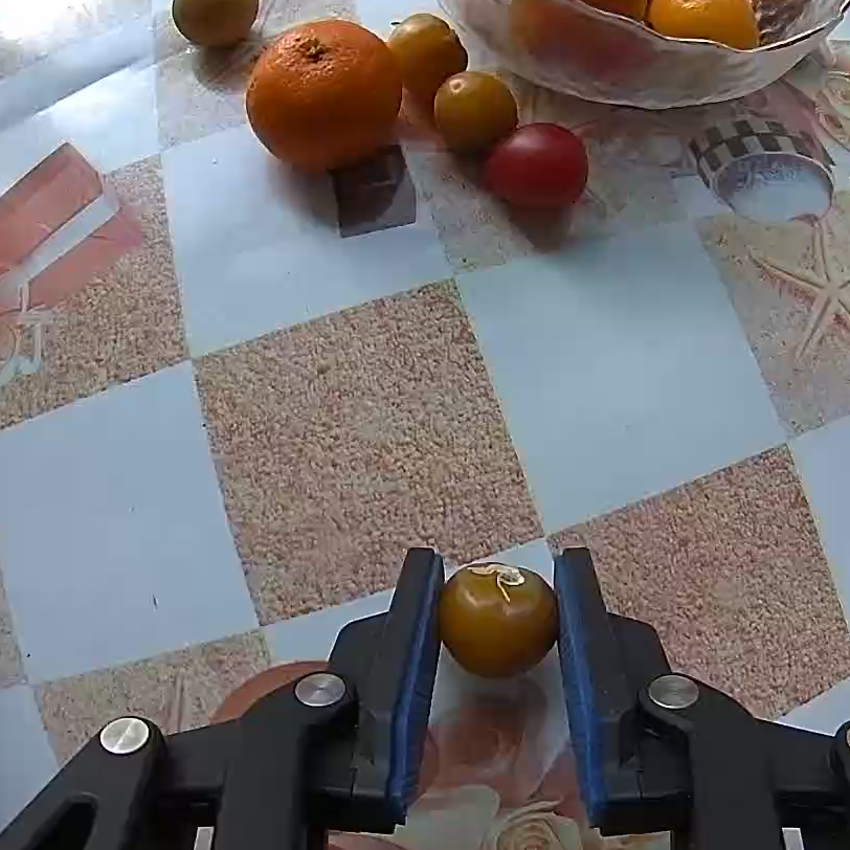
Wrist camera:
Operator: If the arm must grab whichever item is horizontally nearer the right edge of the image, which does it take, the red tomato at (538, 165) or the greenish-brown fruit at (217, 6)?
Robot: the red tomato
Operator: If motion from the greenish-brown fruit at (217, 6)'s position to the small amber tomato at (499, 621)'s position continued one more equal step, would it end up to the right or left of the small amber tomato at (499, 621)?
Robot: right
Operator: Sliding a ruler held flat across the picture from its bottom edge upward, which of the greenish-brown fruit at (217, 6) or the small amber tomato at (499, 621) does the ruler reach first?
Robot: the small amber tomato
